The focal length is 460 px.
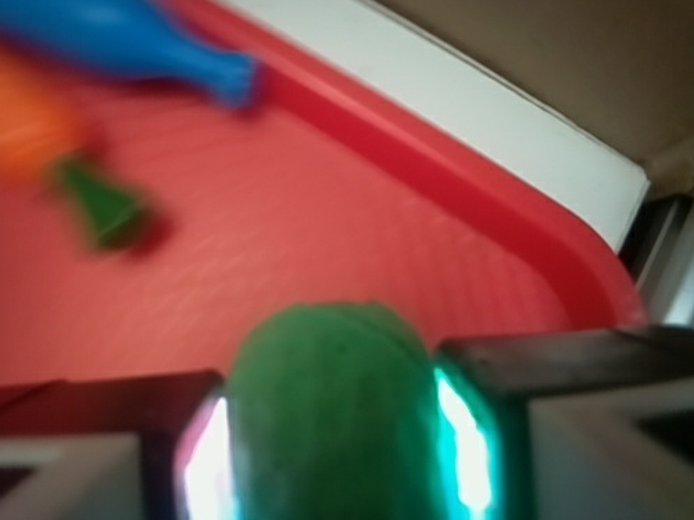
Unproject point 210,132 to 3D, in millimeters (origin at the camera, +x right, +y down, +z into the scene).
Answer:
(-44, -41, 146)

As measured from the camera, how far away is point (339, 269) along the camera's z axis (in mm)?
147

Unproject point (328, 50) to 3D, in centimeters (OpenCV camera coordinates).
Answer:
(-0.7, -7.4, 15.8)

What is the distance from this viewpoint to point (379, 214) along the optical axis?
0.150 meters

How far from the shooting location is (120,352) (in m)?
0.135

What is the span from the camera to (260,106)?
0.488ft

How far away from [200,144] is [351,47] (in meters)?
0.064

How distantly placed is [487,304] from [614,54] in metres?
0.087

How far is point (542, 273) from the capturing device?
0.154m

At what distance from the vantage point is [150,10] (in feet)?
0.397

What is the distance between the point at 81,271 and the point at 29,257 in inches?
0.66

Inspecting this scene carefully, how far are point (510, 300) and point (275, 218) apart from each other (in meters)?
0.082

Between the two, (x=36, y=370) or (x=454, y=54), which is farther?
(x=454, y=54)

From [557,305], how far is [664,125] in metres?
0.071

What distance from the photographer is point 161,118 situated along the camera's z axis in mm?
144

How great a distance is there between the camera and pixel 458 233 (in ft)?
0.502

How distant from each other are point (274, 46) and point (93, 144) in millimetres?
65

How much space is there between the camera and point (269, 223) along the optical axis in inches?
5.72

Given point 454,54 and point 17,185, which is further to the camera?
point 454,54

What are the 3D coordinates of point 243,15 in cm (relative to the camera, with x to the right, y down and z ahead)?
(-3.1, -7.4, 13.4)
